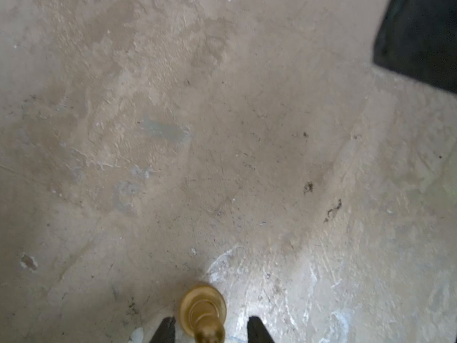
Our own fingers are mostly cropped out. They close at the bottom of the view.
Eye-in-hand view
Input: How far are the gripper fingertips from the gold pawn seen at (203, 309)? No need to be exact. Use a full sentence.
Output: The gold pawn seen at (203, 309) is located 0.02 metres from the end effector's fingertips.
